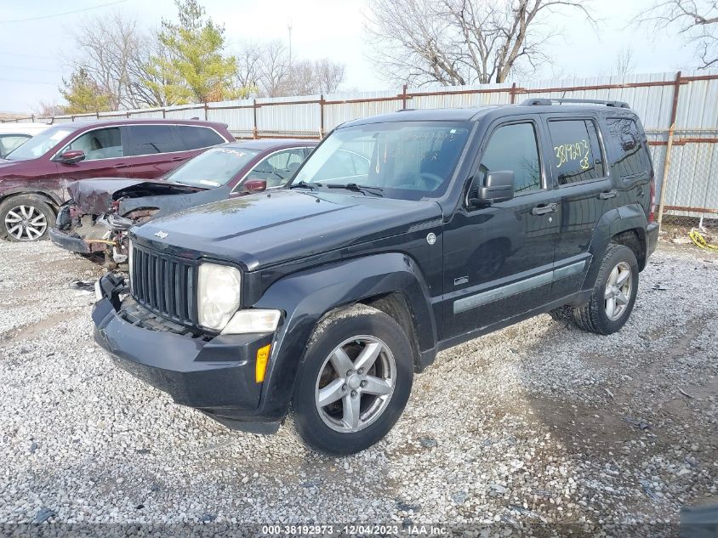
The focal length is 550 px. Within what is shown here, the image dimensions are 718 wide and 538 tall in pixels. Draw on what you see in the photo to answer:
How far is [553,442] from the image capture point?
3288 mm

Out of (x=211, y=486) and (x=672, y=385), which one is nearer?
(x=211, y=486)

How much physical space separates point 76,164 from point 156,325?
6.86 meters

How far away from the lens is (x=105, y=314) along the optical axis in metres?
3.42

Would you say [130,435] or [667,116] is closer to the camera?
[130,435]

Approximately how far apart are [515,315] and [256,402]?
2.14 meters

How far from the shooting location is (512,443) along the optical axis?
10.8ft

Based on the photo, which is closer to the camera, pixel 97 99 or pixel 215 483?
pixel 215 483

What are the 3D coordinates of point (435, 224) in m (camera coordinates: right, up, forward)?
(0.47, 0.27, 3.36)

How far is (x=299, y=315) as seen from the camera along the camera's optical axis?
2733 millimetres

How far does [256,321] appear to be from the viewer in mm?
2711

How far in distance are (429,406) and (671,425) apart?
1.54 meters

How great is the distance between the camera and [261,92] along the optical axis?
5488 centimetres

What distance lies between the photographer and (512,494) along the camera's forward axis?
9.28ft

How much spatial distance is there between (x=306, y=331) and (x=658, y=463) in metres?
2.12

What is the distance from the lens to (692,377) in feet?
13.7

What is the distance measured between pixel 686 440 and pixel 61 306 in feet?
18.8

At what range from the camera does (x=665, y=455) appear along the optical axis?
3155 millimetres

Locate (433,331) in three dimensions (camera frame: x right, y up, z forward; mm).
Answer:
(465, -394, 3420)

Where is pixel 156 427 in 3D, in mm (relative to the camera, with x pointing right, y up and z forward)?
(-1292, -1013, 3485)

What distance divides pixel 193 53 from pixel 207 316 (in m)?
34.3

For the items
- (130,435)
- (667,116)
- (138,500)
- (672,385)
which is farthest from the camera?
(667,116)

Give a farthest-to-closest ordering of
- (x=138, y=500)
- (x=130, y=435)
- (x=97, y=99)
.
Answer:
(x=97, y=99)
(x=130, y=435)
(x=138, y=500)
